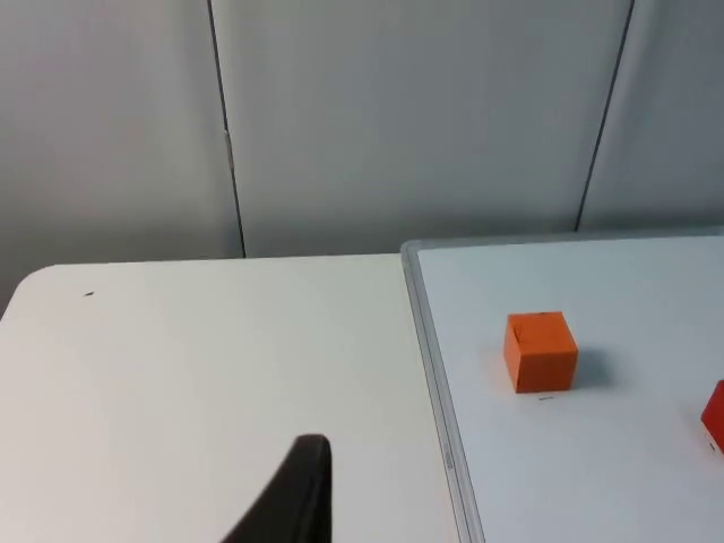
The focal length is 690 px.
Of pixel (326, 455) and the grey partition wall @ (396, 113), the camera is farther from the grey partition wall @ (396, 113).
Of pixel (556, 517) and pixel (7, 166), the camera is farther from pixel (7, 166).
Of pixel (645, 382) and pixel (415, 192), the camera is farther from pixel (415, 192).
Of pixel (173, 496) and pixel (373, 292), the camera is farther from pixel (373, 292).
The distance from pixel (645, 382) to the grey partition wall @ (396, 113) is 364 mm.
